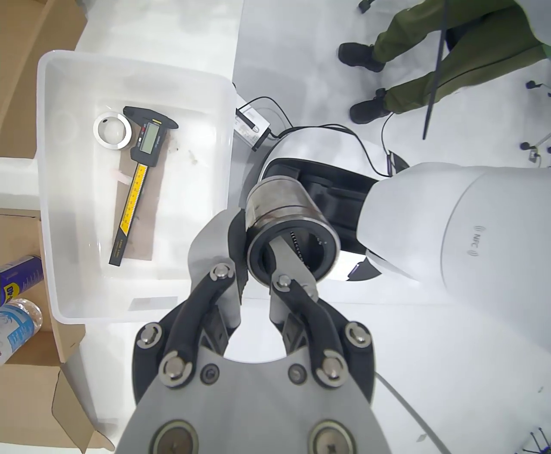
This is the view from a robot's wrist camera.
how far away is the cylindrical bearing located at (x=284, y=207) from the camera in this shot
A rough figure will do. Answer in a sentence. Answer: Its depth is about 5 in.
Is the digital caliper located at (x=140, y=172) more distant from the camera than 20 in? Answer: no
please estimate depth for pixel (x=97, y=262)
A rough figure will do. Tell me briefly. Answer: Depth: 12 in.
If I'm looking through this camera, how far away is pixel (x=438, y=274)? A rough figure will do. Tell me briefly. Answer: 12 in.
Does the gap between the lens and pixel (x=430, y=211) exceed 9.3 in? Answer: yes
